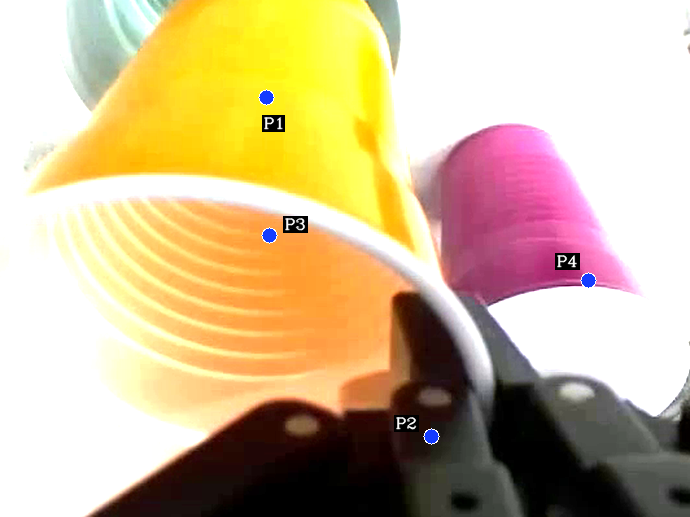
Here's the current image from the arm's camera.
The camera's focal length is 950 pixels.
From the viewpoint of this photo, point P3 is 216 mm away.
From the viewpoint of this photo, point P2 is 119 mm away.
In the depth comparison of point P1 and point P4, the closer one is point P1.
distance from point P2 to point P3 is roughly 105 mm
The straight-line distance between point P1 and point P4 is 204 mm.
